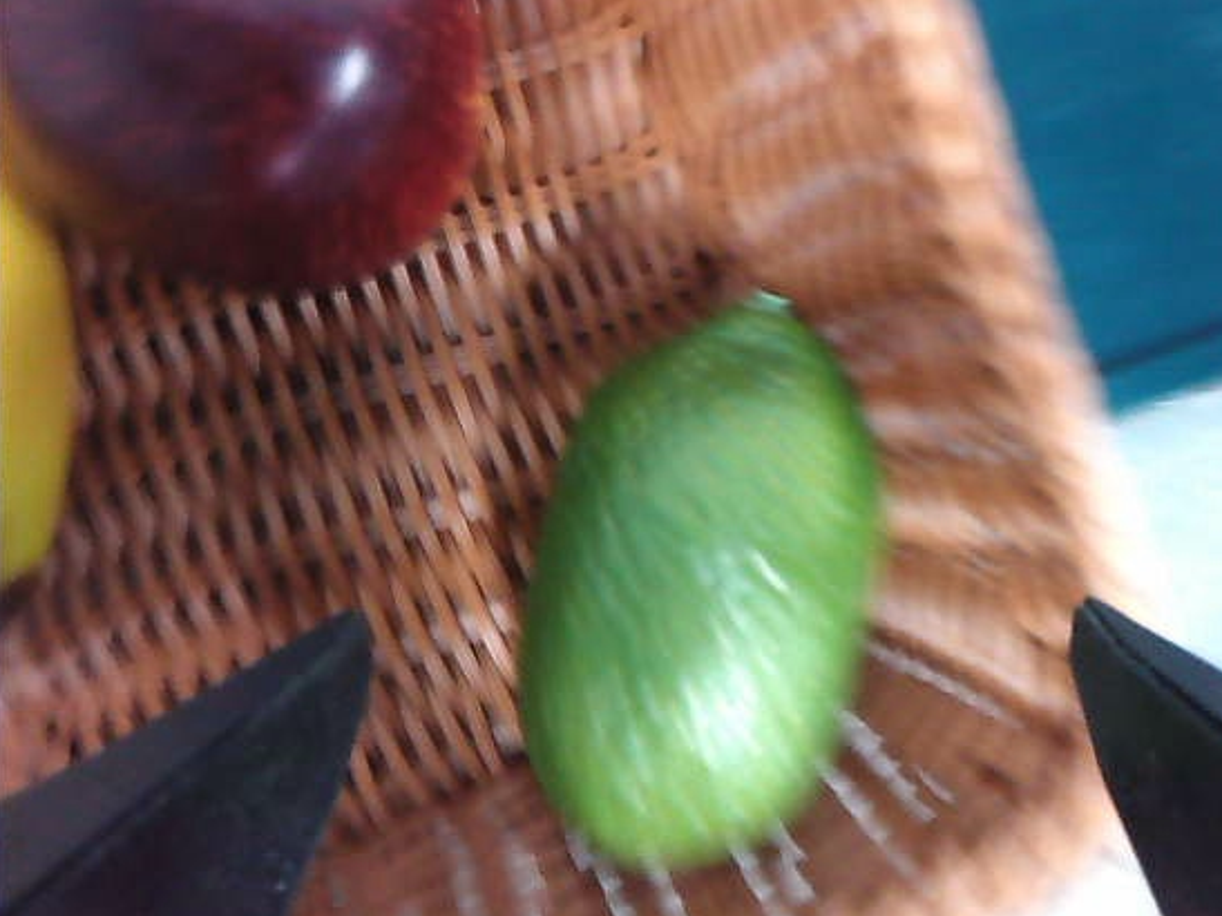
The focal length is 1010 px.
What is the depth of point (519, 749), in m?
0.190
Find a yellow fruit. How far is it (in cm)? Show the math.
Location: (23, 403)
Opposite edges: (36, 220), (36, 564)
Span in the image = 564 - 220 = 344 px
True span: about 5.0 cm
Distance from the camera = focal length * true span / span in the image = 1010 * 5.0 / 344 = 14.7 cm
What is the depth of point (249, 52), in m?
0.123
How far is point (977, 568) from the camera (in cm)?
16.9
